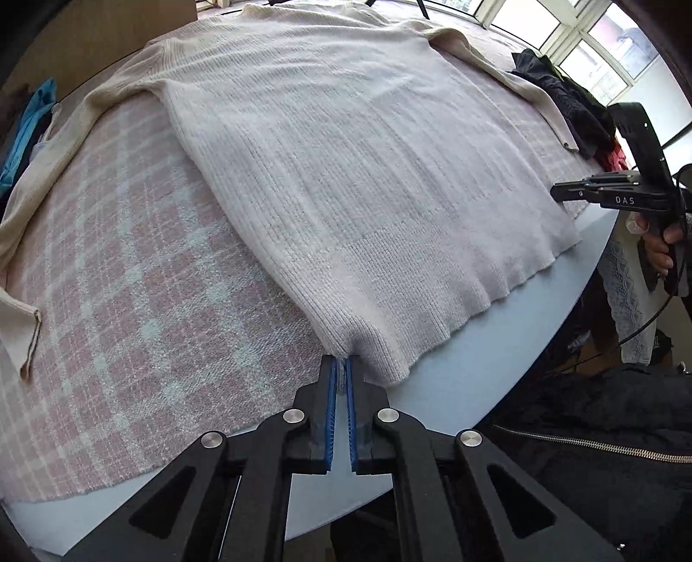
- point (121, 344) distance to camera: 112 millimeters
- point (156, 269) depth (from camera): 126 millimeters
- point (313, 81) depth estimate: 171 millimeters
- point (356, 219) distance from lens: 148 millimeters
